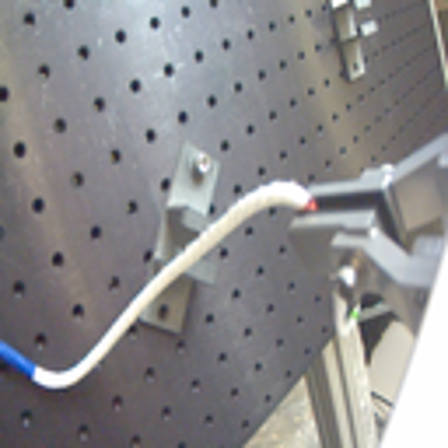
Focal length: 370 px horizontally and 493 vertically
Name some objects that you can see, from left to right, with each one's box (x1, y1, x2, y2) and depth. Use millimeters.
1. grey metal bracket: [140, 144, 220, 332]; 230 mm
2. grey metal bracket: [329, 0, 378, 80]; 324 mm

